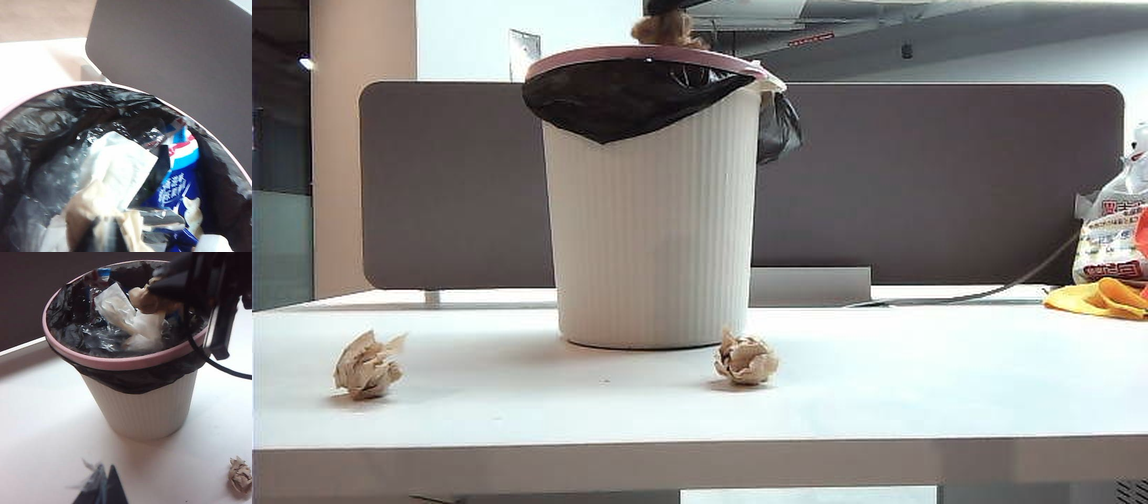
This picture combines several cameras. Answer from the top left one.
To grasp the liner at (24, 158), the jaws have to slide left.
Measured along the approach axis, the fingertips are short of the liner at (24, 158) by 3 inches.
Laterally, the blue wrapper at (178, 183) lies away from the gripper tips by 2 inches to the right.
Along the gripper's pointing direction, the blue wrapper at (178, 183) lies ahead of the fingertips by 4 inches.
